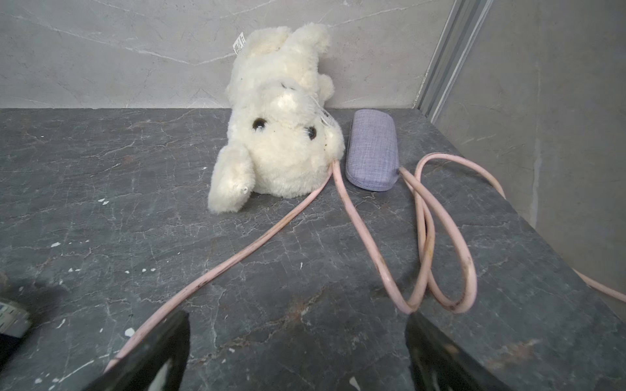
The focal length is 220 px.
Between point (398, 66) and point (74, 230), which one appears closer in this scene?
point (74, 230)

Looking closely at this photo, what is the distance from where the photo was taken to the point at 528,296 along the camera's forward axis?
19.0 centimetres

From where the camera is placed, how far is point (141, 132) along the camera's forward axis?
0.34 meters

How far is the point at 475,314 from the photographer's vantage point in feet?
0.58

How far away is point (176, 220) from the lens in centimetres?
22.7

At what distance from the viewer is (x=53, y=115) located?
0.36 metres

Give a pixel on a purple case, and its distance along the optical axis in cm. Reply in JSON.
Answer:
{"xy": [372, 152], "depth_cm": 26.7}

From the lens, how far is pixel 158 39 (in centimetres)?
35.4

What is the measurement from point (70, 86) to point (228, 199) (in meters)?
0.42

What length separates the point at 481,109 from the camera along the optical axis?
0.36 m

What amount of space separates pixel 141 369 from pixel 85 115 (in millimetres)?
463

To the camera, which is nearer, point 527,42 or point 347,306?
point 347,306

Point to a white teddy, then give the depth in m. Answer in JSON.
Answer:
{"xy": [281, 136], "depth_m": 0.194}

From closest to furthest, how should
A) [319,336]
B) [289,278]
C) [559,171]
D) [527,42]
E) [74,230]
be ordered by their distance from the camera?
[319,336]
[289,278]
[74,230]
[559,171]
[527,42]

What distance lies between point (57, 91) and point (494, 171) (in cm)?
72.9

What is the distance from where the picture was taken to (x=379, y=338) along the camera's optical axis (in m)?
0.16

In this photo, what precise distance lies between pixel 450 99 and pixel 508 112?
0.341 feet

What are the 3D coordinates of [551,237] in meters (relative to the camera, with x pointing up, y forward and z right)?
(-0.047, 0.269, 0.307)

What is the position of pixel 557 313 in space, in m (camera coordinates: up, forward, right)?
(-0.091, 0.182, 0.213)

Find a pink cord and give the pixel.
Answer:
[253,250]
